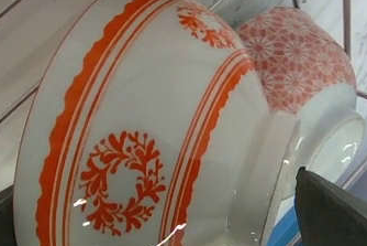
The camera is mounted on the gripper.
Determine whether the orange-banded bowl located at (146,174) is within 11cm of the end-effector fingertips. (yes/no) yes
